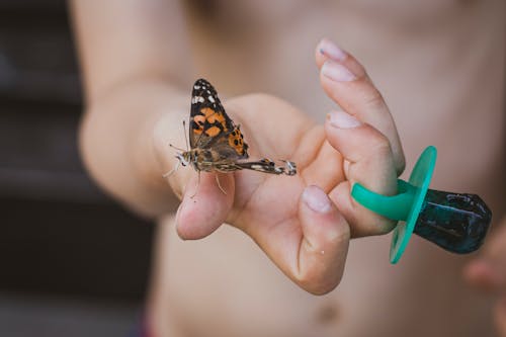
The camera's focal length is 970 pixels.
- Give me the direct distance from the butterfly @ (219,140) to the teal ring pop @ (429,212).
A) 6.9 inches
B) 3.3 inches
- B
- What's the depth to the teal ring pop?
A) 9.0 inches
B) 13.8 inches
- B
